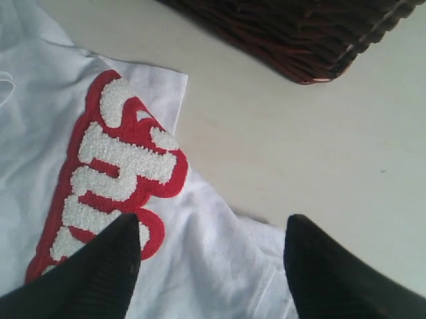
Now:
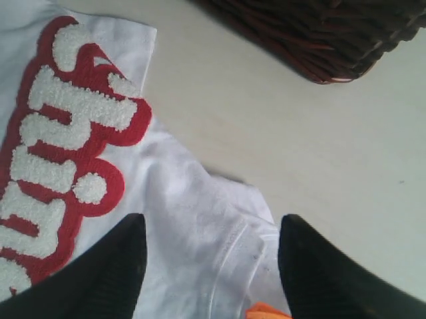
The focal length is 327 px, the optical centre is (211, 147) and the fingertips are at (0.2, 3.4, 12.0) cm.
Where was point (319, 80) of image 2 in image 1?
[302, 81]
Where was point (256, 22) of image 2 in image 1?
[242, 33]
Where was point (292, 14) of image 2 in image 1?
[272, 24]
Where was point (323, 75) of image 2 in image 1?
[305, 76]
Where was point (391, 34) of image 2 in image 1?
[360, 37]
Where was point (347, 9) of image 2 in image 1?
[318, 18]
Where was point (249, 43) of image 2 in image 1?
[238, 51]
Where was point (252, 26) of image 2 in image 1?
[239, 36]
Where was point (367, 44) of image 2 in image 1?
[340, 47]
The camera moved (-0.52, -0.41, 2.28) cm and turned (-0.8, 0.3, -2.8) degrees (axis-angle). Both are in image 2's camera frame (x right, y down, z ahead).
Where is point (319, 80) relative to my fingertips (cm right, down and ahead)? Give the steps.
In image 1: (302, 81)
Lens distortion: small, but the parallax is too slight for a reliable depth
Estimated depth ~ 25.2 cm
Right of the camera = (x - centre x) * depth / focal length = (319 - 211) * 25.2 / 327 = 8.3 cm
Down from the camera = (y - centre y) * depth / focal length = (80 - 147) * 25.2 / 327 = -5.2 cm
Offset = (right, down, depth) - fingertips = (8.3, -5.2, 25.2) - (0.2, 3.4, 12.0) = (8.1, -8.6, 13.2) cm
Would the fingertips close on that exact spot? no
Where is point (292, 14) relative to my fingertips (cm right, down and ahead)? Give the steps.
In image 1: (272, 24)
Lens distortion: small
Without the rotation = (272, 24) rotated by (0.8, -0.3, 2.8) degrees = (277, 22)
Disparity in x = 277 - 292 = -15 px
Pixels from centre = 277 - 211 = 66 px
Depth = (focal length * move right - pixels from centre * move ahead) / disparity = (327 * (-0.52) - 66 * 2.28) / (-15) = (-170.04 - 150.48) / (-15) = -320.52 / (-15) = 21.4 cm
Right of the camera = (x - centre x) * depth / focal length = (292 - 211) * 21.4 / 327 = 5.3 cm
Down from the camera = (y - centre y) * depth / focal length = (14 - 147) * 21.4 / 327 = -8.7 cm
Offset = (right, down, depth) - fingertips = (5.3, -8.7, 21.4) - (0.2, 3.4, 12.0) = (5.1, -12.1, 9.4) cm
Would the fingertips close on that exact spot? no
